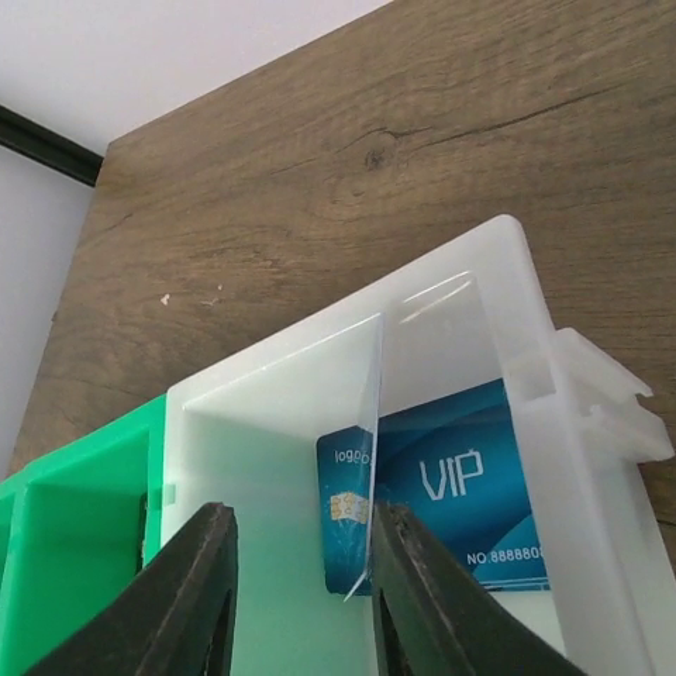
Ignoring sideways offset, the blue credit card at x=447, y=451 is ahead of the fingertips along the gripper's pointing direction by 0.066 m.
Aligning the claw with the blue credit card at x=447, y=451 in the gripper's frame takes 0.044 m to the right and 0.030 m down.
